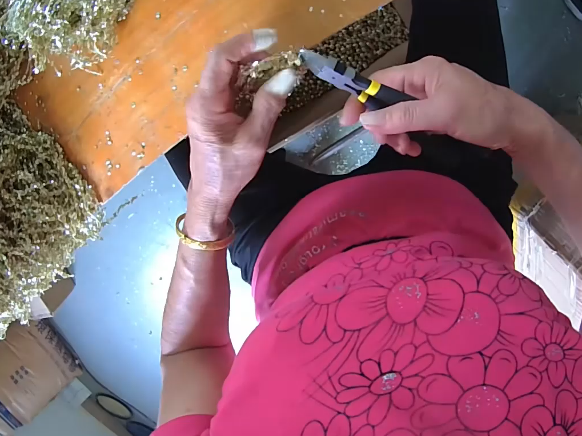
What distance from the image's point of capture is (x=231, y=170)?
24.7 centimetres

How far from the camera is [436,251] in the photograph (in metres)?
0.265

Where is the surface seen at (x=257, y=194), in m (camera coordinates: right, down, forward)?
(-0.045, -0.031, 0.471)

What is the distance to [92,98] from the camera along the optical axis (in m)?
0.325

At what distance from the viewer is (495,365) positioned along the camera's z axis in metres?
0.159

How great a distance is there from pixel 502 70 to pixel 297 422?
1.470ft

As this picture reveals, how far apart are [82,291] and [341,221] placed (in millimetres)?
1369

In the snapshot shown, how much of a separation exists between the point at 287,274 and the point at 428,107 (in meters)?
0.223

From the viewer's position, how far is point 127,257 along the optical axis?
118.4 cm

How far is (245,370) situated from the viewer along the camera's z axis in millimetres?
214

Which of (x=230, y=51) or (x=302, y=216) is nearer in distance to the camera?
(x=230, y=51)

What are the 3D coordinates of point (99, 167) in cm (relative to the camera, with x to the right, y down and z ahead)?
(-22.0, -5.4, 36.0)

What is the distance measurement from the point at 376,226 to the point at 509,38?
79.7 centimetres

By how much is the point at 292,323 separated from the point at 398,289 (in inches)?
2.74

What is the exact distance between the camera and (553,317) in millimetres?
171

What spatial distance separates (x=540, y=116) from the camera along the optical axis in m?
0.189

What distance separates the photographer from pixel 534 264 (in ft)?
1.703

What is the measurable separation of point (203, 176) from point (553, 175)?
276mm

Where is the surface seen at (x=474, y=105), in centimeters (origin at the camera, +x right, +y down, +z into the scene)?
(11.5, -6.8, 19.0)
